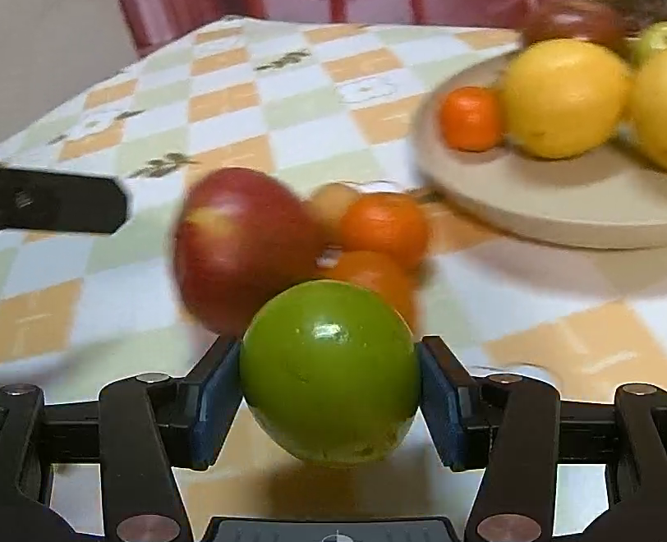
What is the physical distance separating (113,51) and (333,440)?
1248 mm

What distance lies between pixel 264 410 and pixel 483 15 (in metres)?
0.931

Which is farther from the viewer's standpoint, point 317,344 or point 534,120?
point 534,120

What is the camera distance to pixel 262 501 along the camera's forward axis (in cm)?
18.1

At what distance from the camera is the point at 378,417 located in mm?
127

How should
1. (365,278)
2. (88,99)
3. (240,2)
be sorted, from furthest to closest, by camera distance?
(240,2) > (88,99) > (365,278)

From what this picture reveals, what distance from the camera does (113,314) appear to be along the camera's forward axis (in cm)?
27.2

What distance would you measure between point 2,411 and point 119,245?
9.84 inches

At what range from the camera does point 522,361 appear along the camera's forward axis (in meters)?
0.201

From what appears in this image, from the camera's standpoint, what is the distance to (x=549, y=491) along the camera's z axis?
6.8 cm

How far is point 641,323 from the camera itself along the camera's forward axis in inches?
7.78

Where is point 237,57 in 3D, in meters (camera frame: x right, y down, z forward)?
(-0.089, -0.195, 0.537)

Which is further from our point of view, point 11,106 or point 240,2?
point 11,106

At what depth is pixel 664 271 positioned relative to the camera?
21.3 centimetres

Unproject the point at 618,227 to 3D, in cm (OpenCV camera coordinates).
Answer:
(10.1, -1.4, 20.1)

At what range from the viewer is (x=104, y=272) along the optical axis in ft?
0.991

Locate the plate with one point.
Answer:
(605, 208)

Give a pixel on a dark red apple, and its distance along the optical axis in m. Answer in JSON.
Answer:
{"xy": [574, 21], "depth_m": 0.285}

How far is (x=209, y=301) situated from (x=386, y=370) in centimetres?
10.1

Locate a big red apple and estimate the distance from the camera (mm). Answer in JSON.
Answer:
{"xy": [244, 258], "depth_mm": 207}
